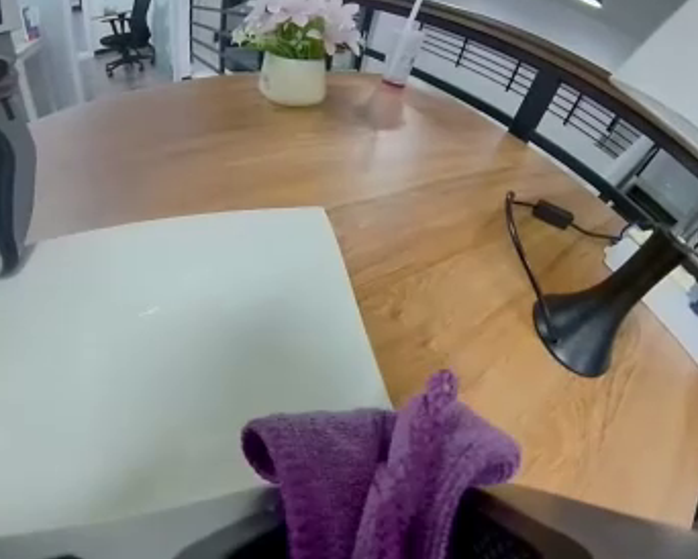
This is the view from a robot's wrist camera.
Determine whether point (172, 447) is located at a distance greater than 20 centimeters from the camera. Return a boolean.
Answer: false
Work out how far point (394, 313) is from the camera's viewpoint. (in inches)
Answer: 9.4 inches
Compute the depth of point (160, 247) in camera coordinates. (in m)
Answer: 0.174 meters
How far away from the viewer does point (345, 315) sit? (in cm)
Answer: 15.6 centimeters
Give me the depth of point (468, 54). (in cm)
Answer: 461.1 centimeters
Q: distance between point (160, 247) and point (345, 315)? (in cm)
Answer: 11.9 centimeters
